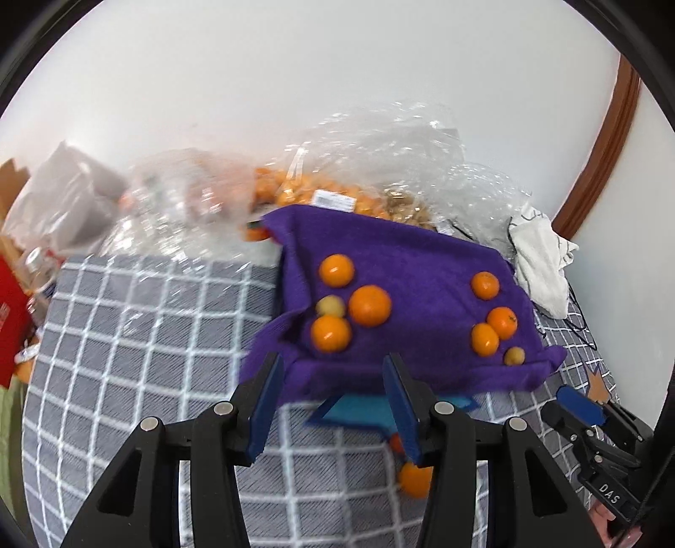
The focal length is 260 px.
### Which sits in front relative to the camera, the small yellow fruit at [330, 306] or the point at [247, 182]?
(A) the point at [247, 182]
(B) the small yellow fruit at [330, 306]
B

### Which one's nearer, the purple towel at [405, 260] or the point at [500, 396]?
(A) the point at [500, 396]
(B) the purple towel at [405, 260]
A

### Between the point at [446, 185] and the point at [429, 277], which is at greater depth?
(A) the point at [446, 185]
(B) the point at [429, 277]
A

### Which of the point at [449, 239] and the point at [472, 211] is the camera farther from?
(A) the point at [472, 211]
(B) the point at [449, 239]
A

### Please determine how far apart the purple towel at [405, 260] and the small yellow fruit at [330, 306] are.
(A) 286 millimeters
(B) 148 millimeters
B

